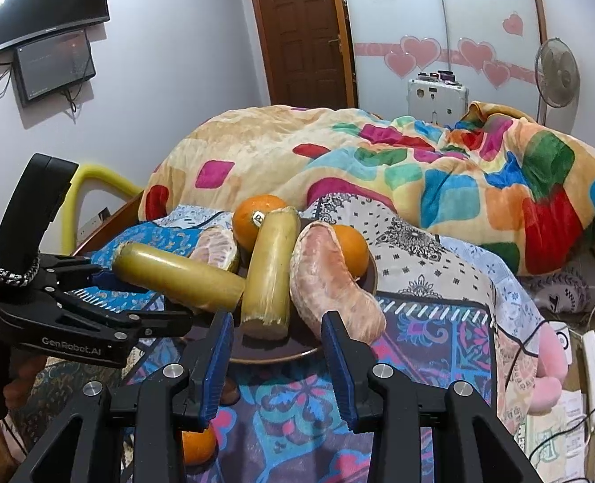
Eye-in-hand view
How far from the camera would you say the spot at x=221, y=131 is? Round it. Write numbers in words. Answer: Seventy centimetres
Q: distance between the spot at x=389, y=336 and the spot at x=221, y=131? Round it. Write numbers in words. Answer: Sixty-nine centimetres
Does the camera see the spot at x=315, y=184 from a shorter distance than the spot at x=458, y=148? Answer: Yes
Camera distance of the spot at x=332, y=163? Round it. Write numbers in words. Answer: Forty-eight centimetres
Nearer to camera: the spot at x=391, y=108, or the spot at x=93, y=148? Answer: The spot at x=93, y=148
Distance of the spot at x=389, y=336 from the lens? Round it. Write numbers in words. Answer: Twenty centimetres
